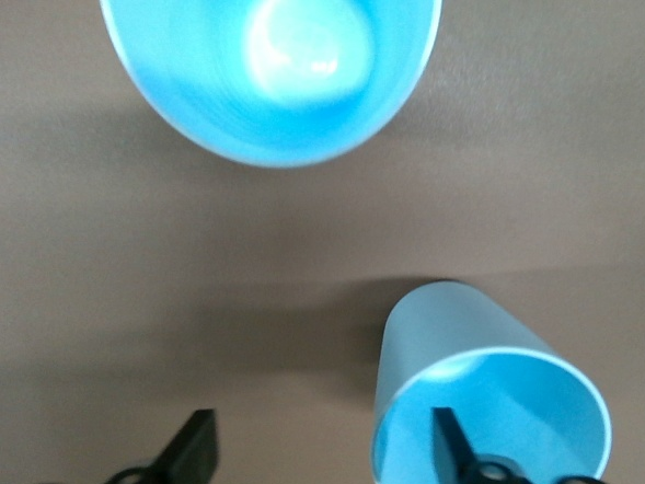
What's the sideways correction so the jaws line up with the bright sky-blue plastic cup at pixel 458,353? Roughly 41 mm right for the bright sky-blue plastic cup at pixel 458,353.
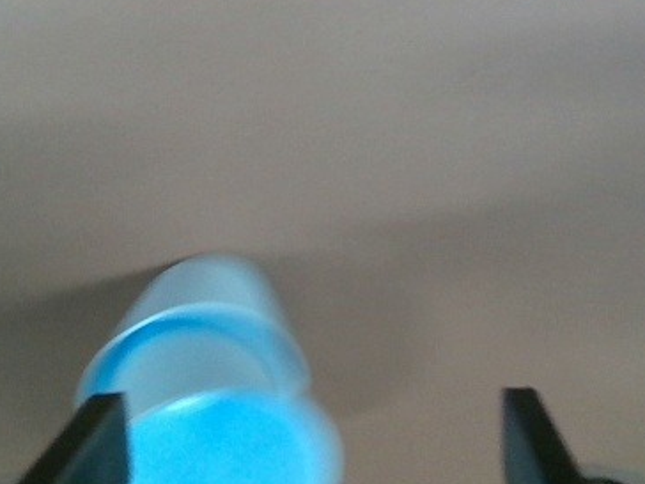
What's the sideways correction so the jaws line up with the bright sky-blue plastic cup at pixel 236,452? Roughly 27 mm left for the bright sky-blue plastic cup at pixel 236,452.
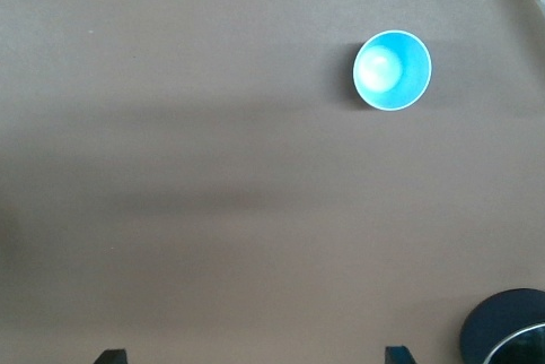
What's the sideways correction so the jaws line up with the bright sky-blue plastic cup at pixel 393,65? Roughly 135 mm right for the bright sky-blue plastic cup at pixel 393,65.
